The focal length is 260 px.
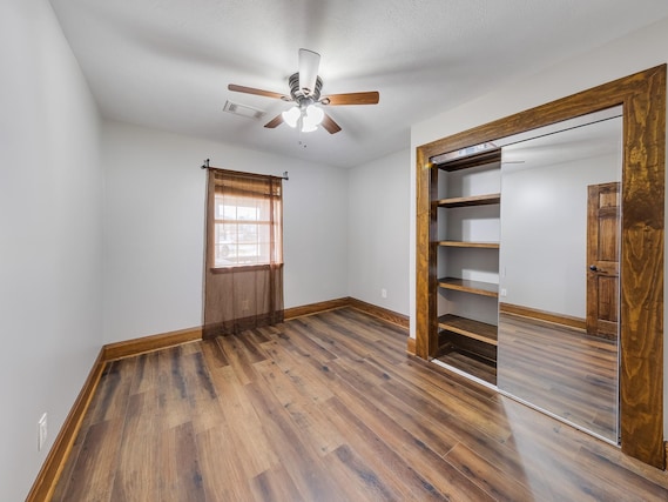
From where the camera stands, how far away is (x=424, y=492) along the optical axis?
1.36m

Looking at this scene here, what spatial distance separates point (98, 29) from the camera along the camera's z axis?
4.99ft

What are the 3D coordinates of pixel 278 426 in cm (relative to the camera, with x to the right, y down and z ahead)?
(-39, 122, 180)

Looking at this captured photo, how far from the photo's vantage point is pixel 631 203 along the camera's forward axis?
160 centimetres

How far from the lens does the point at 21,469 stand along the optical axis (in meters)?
1.08

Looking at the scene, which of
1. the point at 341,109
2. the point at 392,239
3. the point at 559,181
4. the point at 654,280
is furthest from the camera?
the point at 392,239

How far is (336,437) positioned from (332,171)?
3797 millimetres

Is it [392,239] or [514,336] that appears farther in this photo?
[392,239]

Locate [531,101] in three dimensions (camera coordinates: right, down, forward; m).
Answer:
(1.49, -1.13, 2.01)

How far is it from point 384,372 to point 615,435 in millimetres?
1531

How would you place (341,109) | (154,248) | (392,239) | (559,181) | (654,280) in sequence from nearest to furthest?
(654,280)
(559,181)
(341,109)
(154,248)
(392,239)

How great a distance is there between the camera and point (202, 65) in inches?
72.0

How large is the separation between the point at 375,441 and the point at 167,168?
11.2ft

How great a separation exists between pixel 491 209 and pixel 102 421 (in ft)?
11.9

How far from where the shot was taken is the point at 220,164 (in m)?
3.35

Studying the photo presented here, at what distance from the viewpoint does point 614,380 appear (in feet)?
5.67

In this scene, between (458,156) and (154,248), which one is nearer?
(458,156)

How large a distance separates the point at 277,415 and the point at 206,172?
2.85 m

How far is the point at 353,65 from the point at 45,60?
1761 millimetres

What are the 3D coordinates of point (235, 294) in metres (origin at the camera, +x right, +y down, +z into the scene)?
(-1.33, 0.58, 3.46)

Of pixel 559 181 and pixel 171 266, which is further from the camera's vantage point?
pixel 171 266

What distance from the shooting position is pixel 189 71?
6.20 feet

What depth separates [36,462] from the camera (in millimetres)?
1221
